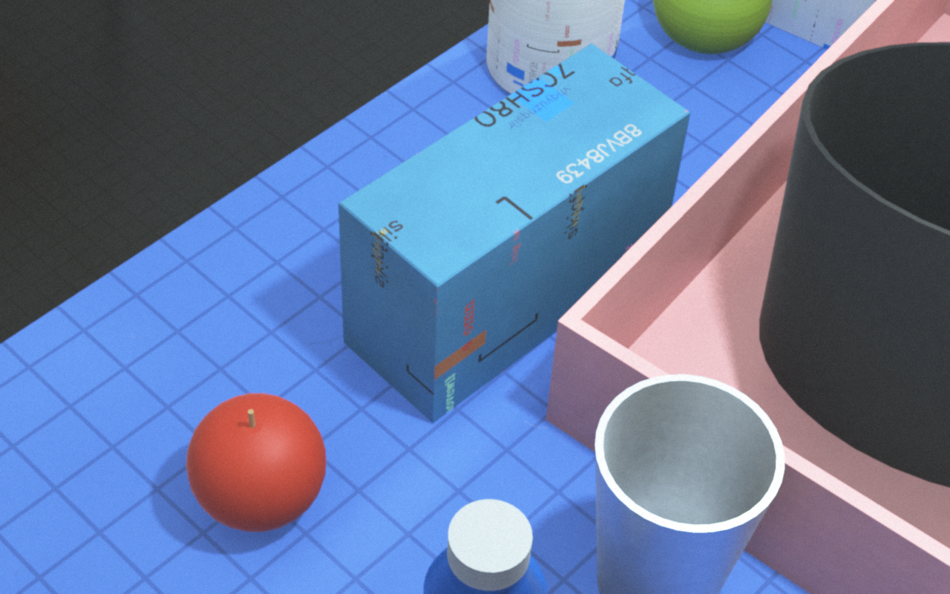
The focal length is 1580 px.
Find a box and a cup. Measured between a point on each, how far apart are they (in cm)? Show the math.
Box: at (504, 226), depth ≈ 69.5 cm
Cup: at (680, 477), depth ≈ 68.3 cm
Difference across the image ≈ 13.3 cm
Depth difference = 69.5 - 68.3 = 1.2 cm
Distance = √(difference across the image² + depth difference²) = √(13.3² + 1.2²) = 13.4 cm
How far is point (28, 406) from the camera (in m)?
0.75
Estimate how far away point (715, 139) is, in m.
0.88
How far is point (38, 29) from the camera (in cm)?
223.9
